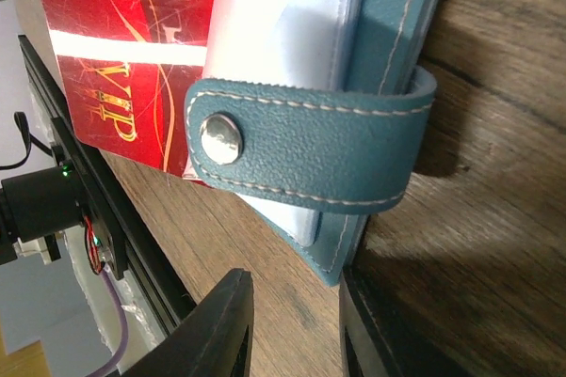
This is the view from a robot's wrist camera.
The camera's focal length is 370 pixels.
Distance and direction, both horizontal and vertical, from the gripper's aim to the strap?
A. 0.2 cm right and 4.6 cm up B. 0.2 cm right and 4.6 cm down
A.
Would moving the gripper 7 cm in its pointing direction leave it still before the red card?
A. No B. Yes
A.
Determine the left-right offset of the red card from the fingertips.
A. 4.7 cm left B. 4.7 cm right
A.
